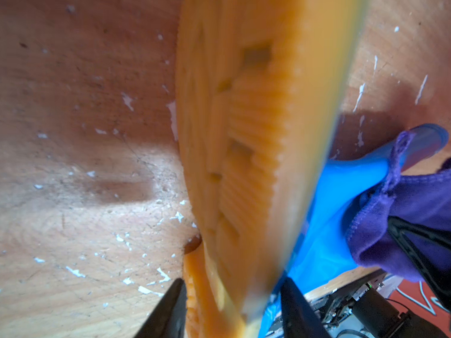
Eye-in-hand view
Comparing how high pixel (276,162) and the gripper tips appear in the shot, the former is higher.
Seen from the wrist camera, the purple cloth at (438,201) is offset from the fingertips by 0.179 meters right.
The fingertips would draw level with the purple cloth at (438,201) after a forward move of 0.082 meters.
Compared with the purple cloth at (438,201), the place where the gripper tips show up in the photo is lower.
